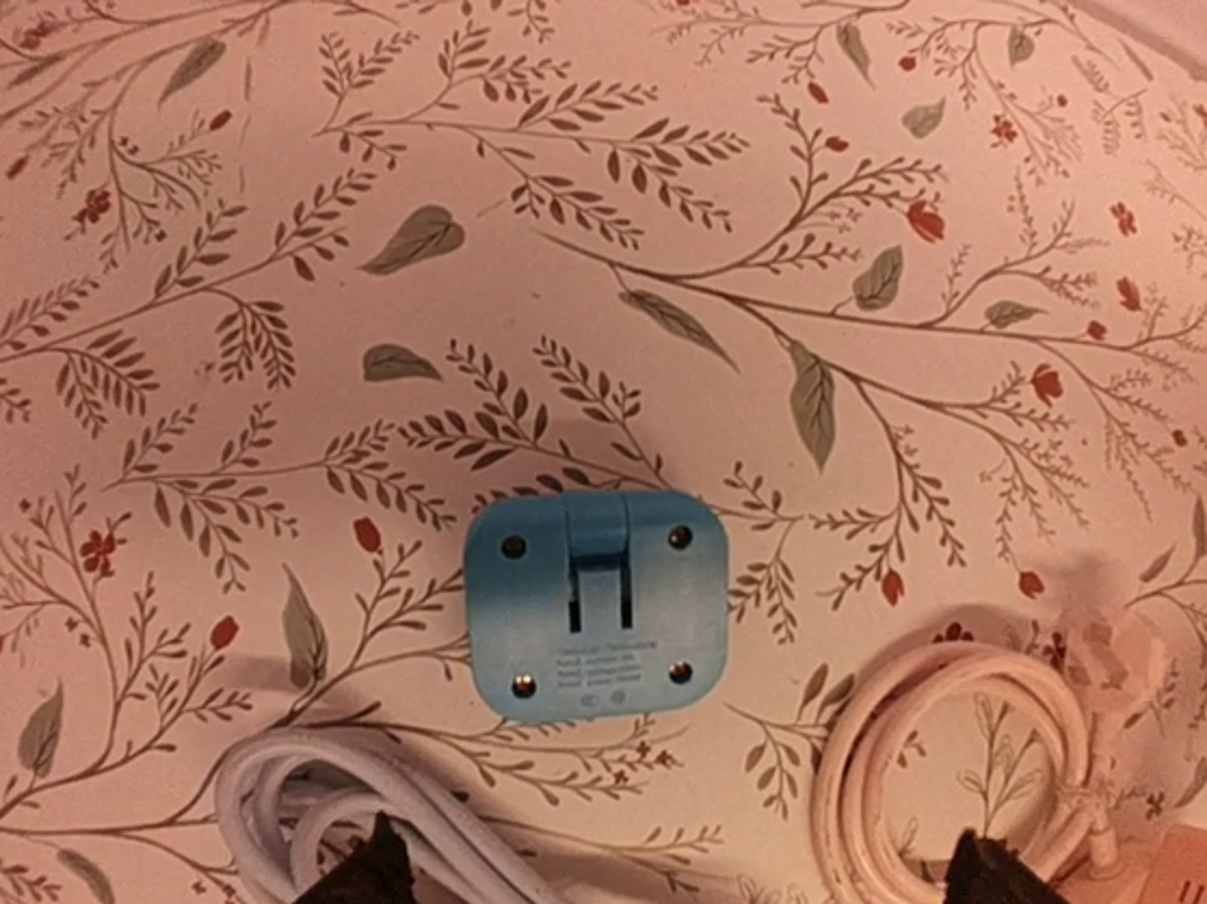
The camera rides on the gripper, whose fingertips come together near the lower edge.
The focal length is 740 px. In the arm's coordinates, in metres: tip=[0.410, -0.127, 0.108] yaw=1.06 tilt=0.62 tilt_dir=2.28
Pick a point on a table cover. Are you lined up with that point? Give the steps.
Table cover: pixel (965, 174)
Where the gripper would land if lowered straight down: (590, 748)
Gap right in the picture ≈ 0.139 m
Gap up in the picture ≈ 0.200 m
Picture right, in the arm's axes = (cos(yaw), sin(yaw)) = (cos(1.06), sin(1.06)) = (0.489, 0.872)
Picture up, in the arm's axes = (-sin(yaw), cos(yaw)) = (-0.872, 0.489)
Move = gap right × picture right + gap up × picture up = 0.139 × (0.489, 0.872) + 0.200 × (-0.872, 0.489) = (-0.106, 0.219) m
Goal = tip + move = (0.410, -0.127) + (-0.106, 0.219) = (0.304, 0.092) m
Length of the move = √((-0.106)² + 0.219²) = 0.243 m
Lined up (within 0.02 m)? 0.243 ≥ 0.02, so no
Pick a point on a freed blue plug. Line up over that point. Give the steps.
Freed blue plug: pixel (598, 602)
Where the gripper would land if lowered straight down: (590, 748)
Gap right in the picture ≈ -0.001 m
Gap up in the picture ≈ 0.041 m
Picture right, in the arm's axes = (cos(yaw), sin(yaw)) = (cos(1.06), sin(1.06)) = (0.489, 0.872)
Picture up, in the arm's axes = (-sin(yaw), cos(yaw)) = (-0.872, 0.489)
Move = gap right × picture right + gap up × picture up = -0.001 × (0.489, 0.872) + 0.041 × (-0.872, 0.489) = (-0.036, 0.019) m
Goal = tip + move = (0.410, -0.127) + (-0.036, 0.019) = (0.374, -0.108) m
Length of the move = √((-0.036)² + 0.019²) = 0.041 m
Already lined up (within 0.02 m)? 0.041 ≥ 0.02, so no
